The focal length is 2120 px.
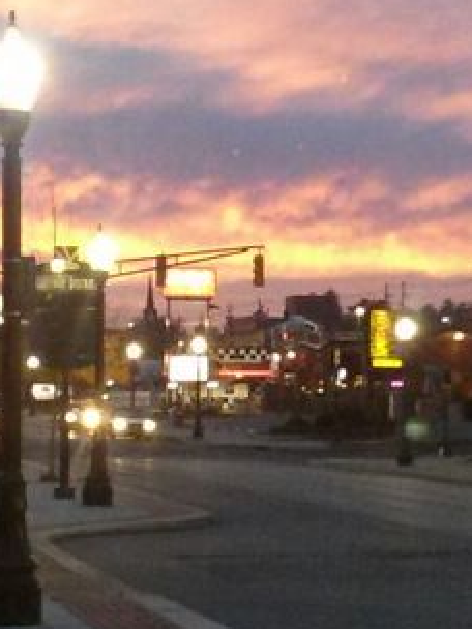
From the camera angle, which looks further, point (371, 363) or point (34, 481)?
point (371, 363)

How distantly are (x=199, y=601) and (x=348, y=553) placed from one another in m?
6.09

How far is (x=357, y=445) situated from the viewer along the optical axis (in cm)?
7913

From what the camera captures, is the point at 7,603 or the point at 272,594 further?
the point at 272,594

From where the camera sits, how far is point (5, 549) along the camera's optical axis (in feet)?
53.0

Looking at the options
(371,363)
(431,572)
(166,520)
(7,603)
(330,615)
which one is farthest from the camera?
(371,363)

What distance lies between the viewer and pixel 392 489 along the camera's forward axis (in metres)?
44.8

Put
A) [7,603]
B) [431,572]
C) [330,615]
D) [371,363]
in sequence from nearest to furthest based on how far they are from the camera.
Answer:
[7,603] < [330,615] < [431,572] < [371,363]

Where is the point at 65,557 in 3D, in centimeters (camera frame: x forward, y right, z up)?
(2419, -194, -277)

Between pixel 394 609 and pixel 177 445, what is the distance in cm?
5815

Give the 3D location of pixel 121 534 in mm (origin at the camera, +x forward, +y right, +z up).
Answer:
(29611, -1600, -3068)

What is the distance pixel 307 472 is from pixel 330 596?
32.7 meters

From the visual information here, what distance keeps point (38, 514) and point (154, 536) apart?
3863 millimetres

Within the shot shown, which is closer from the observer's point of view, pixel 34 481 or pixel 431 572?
pixel 431 572

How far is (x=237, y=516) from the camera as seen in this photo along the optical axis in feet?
112

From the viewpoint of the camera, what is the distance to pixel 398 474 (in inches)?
2101

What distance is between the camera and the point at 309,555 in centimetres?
2591

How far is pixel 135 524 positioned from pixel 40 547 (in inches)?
193

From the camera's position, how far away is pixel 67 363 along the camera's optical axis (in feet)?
106

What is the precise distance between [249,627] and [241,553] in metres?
8.47

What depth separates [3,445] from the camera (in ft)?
54.9

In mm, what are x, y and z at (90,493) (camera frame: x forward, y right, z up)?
(34272, -2353, -2886)

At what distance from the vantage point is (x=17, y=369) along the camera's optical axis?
1668 cm
